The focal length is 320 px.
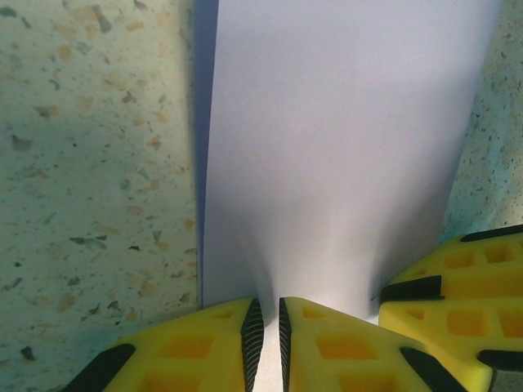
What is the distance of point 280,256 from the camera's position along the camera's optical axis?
9.2cm

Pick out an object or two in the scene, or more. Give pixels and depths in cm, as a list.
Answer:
- sheet [344,147]: 9.5 cm

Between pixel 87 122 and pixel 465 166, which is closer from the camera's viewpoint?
pixel 87 122

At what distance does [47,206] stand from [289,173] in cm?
5.6

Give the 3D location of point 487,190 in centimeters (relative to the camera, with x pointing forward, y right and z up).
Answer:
(14.6, 10.4, 0.3)

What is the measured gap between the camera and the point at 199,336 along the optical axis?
0.229 feet

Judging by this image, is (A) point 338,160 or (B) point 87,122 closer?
(B) point 87,122

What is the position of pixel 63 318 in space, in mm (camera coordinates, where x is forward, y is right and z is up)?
(67, -42, -26)

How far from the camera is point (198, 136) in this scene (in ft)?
0.24

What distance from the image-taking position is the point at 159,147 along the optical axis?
7.0cm

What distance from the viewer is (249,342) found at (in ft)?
0.26

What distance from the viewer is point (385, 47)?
9.4 centimetres

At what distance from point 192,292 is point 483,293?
9.4cm

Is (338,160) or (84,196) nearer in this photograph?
(84,196)

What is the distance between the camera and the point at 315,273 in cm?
10.1

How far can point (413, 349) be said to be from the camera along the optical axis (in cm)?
6.2

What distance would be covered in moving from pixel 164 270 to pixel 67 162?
3.2 cm

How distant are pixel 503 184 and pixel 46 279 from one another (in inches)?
7.29
